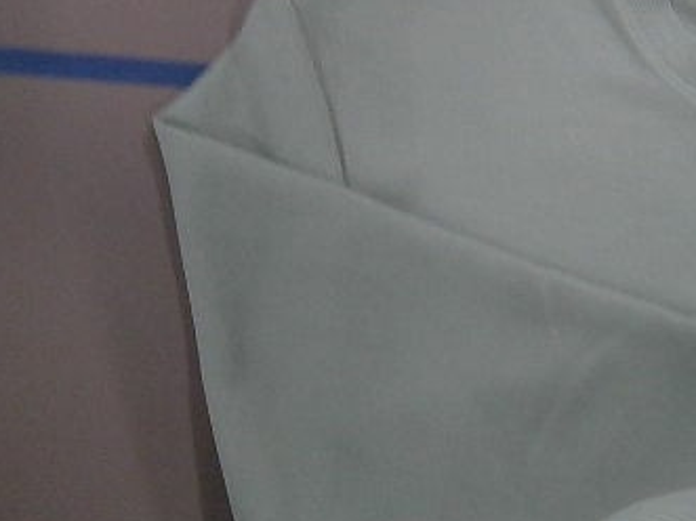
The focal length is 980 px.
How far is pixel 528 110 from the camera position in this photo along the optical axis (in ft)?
1.26

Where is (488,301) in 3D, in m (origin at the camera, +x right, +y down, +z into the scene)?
(0.054, 0.016, 0.371)

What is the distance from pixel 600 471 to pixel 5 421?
21.5 cm

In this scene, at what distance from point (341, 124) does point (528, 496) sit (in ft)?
0.52

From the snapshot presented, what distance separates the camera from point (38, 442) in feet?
1.19

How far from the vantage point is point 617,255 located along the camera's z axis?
37.9 cm

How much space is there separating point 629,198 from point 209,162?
16.5cm

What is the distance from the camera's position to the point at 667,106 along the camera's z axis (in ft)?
1.27

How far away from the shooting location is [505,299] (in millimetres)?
372

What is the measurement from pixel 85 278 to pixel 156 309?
0.091ft

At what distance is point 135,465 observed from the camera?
36.4 centimetres

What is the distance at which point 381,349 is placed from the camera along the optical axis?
14.62 inches

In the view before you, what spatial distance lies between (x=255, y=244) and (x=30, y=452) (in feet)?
0.35

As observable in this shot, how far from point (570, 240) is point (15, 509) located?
22.3cm

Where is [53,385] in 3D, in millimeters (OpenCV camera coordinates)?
(-103, 44, 365)

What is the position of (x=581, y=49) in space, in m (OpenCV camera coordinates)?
(0.095, -0.087, 0.389)

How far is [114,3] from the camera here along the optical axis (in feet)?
1.25

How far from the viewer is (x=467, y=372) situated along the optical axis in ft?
1.20
